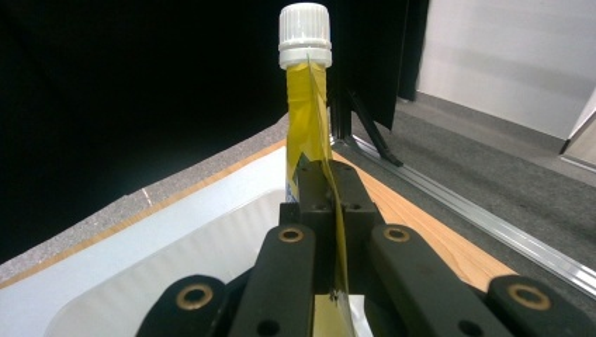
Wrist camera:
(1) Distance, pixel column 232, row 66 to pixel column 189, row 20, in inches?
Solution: 9 in.
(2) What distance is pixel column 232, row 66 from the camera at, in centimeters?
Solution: 124 cm.
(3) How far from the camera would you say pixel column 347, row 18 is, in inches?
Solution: 48 in.
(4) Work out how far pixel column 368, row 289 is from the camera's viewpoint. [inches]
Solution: 3 in.
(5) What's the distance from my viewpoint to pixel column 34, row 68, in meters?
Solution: 0.88 m.
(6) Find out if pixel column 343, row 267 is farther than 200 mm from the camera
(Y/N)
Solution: N.
